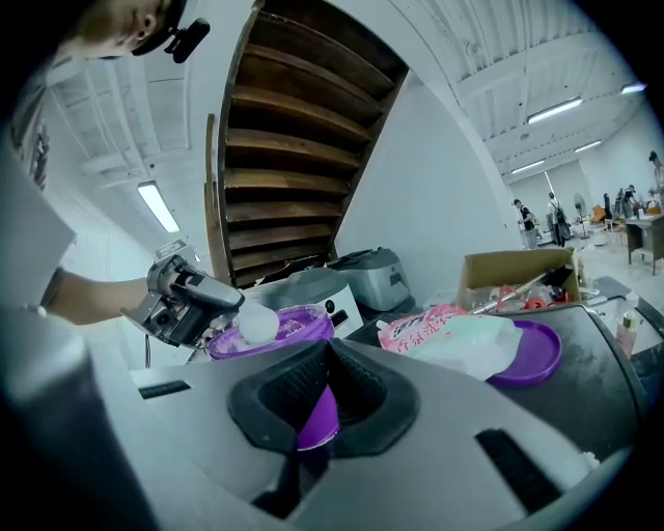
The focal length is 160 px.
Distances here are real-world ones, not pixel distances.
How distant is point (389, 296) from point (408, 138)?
1281mm

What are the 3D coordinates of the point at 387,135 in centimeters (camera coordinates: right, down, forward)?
(48.1, -114.6, 112.2)

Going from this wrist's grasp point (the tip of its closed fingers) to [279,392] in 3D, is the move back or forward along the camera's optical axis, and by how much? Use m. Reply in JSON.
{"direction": "back", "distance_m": 0.051}

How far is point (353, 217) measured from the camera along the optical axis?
5.402 ft

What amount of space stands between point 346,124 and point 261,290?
135.2cm

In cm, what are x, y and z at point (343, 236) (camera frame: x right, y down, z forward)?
(12.3, -31.6, 181.9)

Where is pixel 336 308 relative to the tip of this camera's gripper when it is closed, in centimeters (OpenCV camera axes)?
(2.0, 13.2, 52.4)

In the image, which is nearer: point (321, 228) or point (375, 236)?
point (375, 236)

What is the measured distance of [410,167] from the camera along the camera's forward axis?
1.087 meters

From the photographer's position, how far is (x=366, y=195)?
145.2 cm

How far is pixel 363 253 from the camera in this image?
122.5cm

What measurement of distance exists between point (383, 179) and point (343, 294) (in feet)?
3.770

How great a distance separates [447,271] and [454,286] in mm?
137

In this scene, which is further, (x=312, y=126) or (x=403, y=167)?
(x=403, y=167)

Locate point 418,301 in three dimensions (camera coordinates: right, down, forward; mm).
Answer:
(766, 338, 1286)

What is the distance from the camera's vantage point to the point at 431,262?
115.5 centimetres

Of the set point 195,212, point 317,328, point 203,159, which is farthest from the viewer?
point 195,212

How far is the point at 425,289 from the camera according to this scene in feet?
4.017

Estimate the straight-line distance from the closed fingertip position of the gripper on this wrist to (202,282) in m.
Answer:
0.180

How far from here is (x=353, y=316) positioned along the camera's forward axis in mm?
697

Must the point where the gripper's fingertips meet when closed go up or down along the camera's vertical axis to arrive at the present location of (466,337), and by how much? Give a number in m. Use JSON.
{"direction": "down", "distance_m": 0.047}

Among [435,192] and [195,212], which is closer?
[435,192]

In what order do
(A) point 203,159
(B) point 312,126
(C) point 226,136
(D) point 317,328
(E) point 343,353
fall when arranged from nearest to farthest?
1. (E) point 343,353
2. (D) point 317,328
3. (C) point 226,136
4. (B) point 312,126
5. (A) point 203,159

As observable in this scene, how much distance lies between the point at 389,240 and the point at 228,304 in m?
1.407

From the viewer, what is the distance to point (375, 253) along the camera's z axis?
1.094m

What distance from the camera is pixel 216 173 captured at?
77.4 centimetres

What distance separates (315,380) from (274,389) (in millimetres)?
37
